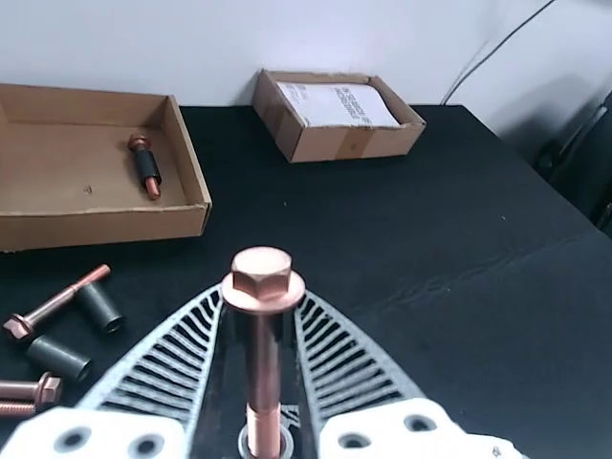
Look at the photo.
estimated depth of the spot at pixel (308, 32) (mm):
503
which farther the spot at pixel (197, 362) or the spot at pixel (114, 253):
spot at pixel (114, 253)
the spot at pixel (386, 390) depth (mm):
84
the spot at pixel (76, 325) to the spot at pixel (189, 293) dist (mm):
79
line length the spot at pixel (197, 362) to the spot at pixel (308, 32) (mm):
481
distance from camera to the spot at pixel (189, 293) (mm):
335
